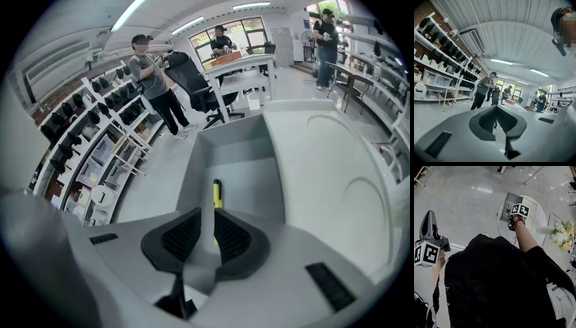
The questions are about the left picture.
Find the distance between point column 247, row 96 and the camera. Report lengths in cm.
~172.4 cm

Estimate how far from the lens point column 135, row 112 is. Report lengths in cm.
~159.3 cm

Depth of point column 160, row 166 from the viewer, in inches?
~57.0 in

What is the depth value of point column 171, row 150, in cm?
~159.2 cm

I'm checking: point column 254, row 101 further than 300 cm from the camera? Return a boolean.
false

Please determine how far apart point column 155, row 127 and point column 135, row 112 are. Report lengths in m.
~0.683 m

